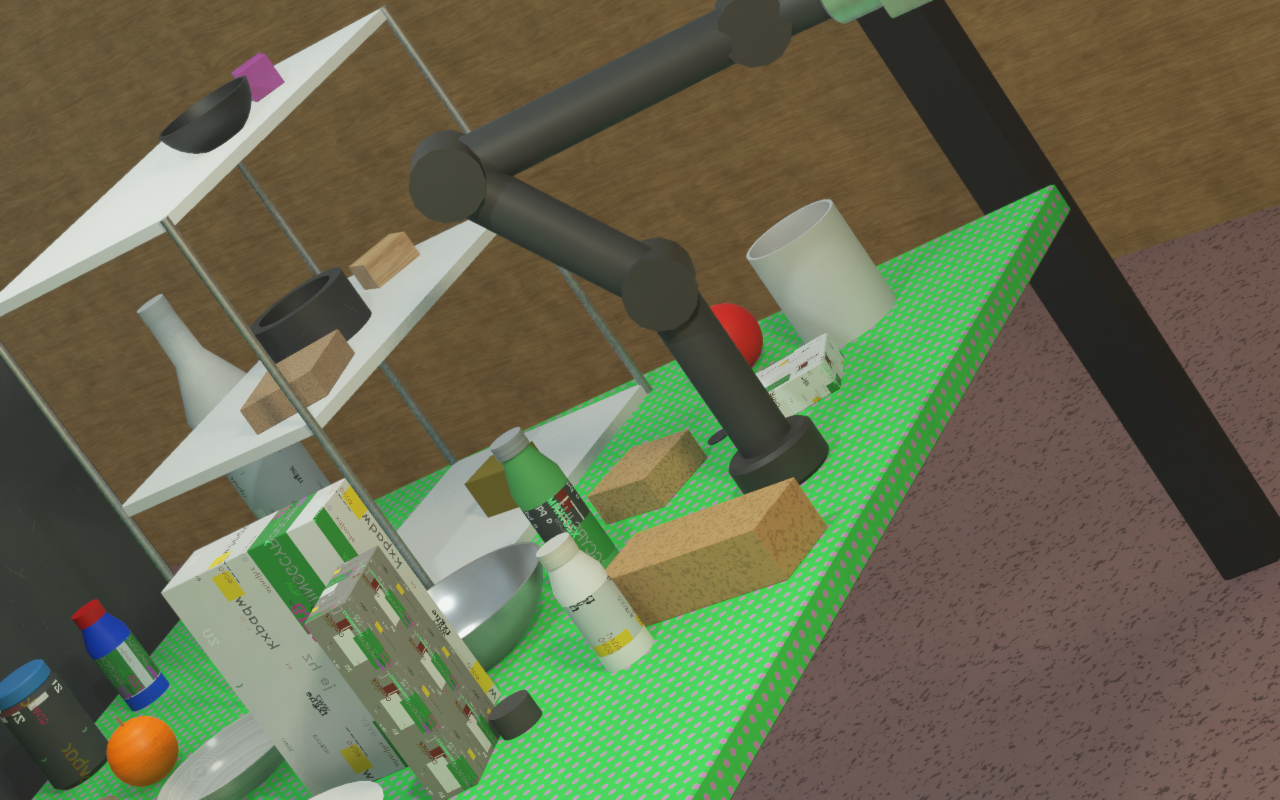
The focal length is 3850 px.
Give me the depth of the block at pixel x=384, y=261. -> Approx. 11.5 ft
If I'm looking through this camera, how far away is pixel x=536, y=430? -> Approx. 11.9 ft
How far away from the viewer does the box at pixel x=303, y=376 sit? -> Approx. 10.6 ft
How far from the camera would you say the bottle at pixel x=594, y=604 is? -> Approx. 9.5 ft
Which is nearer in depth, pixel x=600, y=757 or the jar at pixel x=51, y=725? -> Pixel x=600, y=757
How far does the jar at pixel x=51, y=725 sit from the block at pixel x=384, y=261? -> Approx. 1.7 ft
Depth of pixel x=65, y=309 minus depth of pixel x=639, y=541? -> Approx. 15.6 ft
